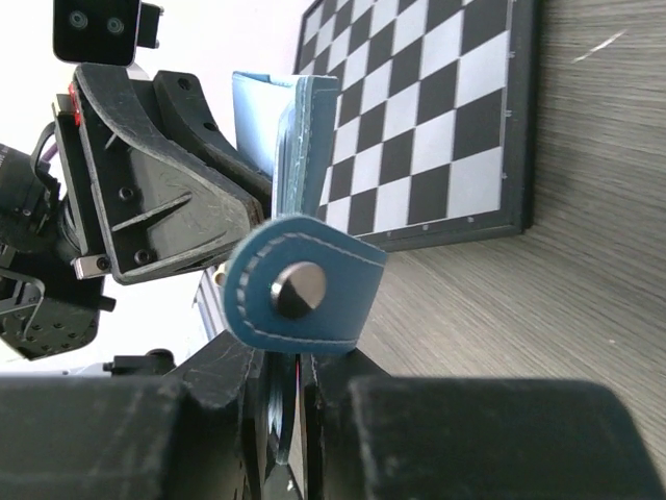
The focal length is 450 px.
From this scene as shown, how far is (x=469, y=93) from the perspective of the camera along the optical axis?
0.278 meters

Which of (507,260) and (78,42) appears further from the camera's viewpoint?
(507,260)

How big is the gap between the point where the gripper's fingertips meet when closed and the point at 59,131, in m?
0.142

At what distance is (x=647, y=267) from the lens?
198mm

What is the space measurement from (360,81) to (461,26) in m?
0.113

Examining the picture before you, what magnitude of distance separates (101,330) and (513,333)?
68.2 centimetres

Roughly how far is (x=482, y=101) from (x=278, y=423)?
0.761 ft

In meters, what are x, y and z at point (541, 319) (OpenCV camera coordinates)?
(0.103, 0.035, 0.233)

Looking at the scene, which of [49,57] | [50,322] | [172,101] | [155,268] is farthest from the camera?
[49,57]

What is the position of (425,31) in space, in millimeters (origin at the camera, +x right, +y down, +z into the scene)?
(65, -156, 328)

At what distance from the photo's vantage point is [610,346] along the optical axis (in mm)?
204

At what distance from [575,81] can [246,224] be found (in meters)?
0.197

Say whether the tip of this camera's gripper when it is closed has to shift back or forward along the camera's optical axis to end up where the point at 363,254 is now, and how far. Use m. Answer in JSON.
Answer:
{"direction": "back", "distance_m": 0.067}

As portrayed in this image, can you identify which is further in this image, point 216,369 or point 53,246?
point 53,246

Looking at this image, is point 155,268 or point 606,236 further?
point 606,236

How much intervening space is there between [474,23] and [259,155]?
0.193 m

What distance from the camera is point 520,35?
0.832 feet

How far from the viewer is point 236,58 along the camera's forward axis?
625 millimetres

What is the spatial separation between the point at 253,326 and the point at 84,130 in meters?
0.167

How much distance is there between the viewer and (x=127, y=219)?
0.632 ft

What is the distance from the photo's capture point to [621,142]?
218 mm

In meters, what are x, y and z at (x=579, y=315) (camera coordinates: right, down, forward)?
(0.113, 0.030, 0.218)

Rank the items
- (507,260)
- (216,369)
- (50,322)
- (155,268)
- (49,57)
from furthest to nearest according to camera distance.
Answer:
(49,57) → (50,322) → (507,260) → (155,268) → (216,369)

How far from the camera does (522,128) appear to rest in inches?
9.46

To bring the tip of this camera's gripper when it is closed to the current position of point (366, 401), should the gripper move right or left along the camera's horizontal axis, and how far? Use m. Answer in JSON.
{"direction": "right", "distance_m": 0.019}

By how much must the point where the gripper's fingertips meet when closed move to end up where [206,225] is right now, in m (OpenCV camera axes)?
(-0.032, -0.027, 0.020)

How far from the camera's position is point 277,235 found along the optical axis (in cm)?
7.2
